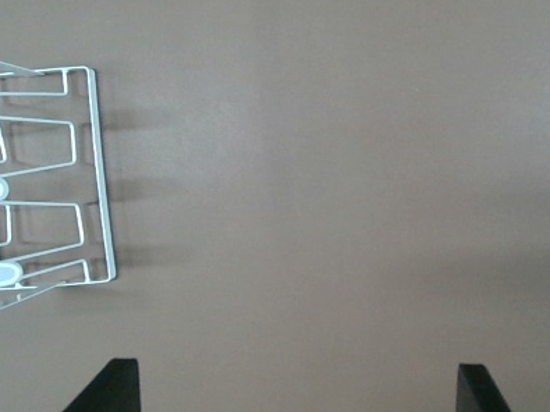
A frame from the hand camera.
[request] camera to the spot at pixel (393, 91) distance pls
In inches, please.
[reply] 21.4 in
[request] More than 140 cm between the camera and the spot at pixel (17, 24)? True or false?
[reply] false
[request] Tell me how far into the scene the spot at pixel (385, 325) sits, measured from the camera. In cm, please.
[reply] 56.7 cm
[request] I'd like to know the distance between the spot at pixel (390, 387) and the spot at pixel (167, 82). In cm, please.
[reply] 40.0 cm
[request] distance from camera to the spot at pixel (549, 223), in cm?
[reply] 53.3 cm
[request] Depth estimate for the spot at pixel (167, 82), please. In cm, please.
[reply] 57.7 cm
